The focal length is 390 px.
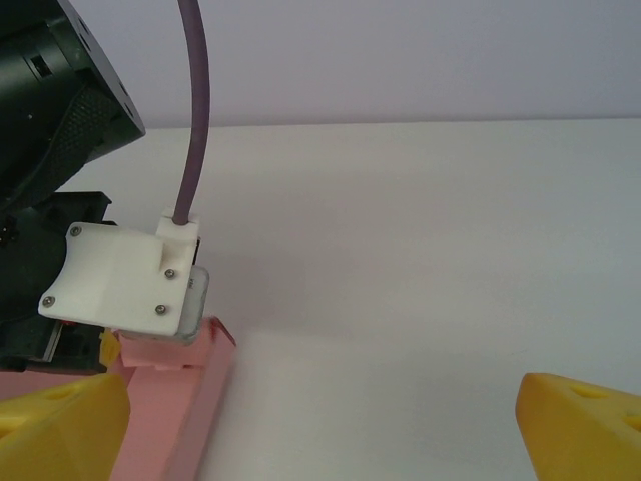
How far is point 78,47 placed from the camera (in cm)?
14.5

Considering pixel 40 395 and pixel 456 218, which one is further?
pixel 456 218

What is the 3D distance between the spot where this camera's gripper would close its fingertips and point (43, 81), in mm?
149

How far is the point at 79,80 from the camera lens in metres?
0.149

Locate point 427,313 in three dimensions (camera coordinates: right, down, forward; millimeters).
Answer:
(93, 65, 349)

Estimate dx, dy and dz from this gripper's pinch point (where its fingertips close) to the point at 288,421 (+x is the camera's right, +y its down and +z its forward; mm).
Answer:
(-27, 105, 208)

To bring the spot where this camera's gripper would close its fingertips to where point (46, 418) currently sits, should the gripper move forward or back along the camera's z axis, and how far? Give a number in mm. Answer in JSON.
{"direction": "back", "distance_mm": 25}

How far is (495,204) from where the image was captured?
1.406ft

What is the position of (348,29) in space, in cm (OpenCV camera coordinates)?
(3.5, -29.0, 53.5)

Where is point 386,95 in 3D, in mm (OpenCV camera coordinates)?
(96, -217, 587)

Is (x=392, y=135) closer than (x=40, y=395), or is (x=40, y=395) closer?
(x=40, y=395)

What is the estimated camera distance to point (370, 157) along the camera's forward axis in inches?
20.86

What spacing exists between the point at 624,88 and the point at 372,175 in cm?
34.1

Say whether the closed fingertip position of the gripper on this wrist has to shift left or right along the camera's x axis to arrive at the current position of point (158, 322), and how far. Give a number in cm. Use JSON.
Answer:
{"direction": "left", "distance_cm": 8.0}

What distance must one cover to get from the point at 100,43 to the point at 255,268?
20.95 inches

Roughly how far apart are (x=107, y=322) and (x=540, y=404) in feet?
0.580

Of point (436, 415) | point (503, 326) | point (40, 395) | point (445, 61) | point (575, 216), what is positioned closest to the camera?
point (40, 395)

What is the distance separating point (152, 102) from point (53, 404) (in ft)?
2.460

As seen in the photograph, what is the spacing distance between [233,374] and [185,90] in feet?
1.748

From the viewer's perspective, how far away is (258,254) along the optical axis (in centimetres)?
43.5

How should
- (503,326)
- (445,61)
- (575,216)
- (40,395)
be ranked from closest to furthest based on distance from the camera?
(40,395) → (503,326) → (575,216) → (445,61)

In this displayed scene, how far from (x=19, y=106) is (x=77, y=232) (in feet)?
0.248

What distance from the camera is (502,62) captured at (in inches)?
20.17

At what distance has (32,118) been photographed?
5.81 inches

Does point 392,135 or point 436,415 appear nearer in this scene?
point 436,415

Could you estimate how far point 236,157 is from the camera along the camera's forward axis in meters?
0.586

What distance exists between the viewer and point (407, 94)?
0.577m
